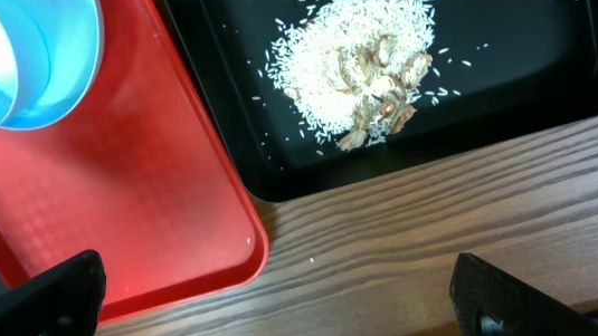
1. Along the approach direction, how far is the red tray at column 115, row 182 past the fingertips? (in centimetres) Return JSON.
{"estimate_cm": 21.8}
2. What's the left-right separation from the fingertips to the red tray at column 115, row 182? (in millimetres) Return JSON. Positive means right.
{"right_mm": -153}
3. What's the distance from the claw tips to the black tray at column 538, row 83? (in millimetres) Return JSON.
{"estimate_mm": 254}
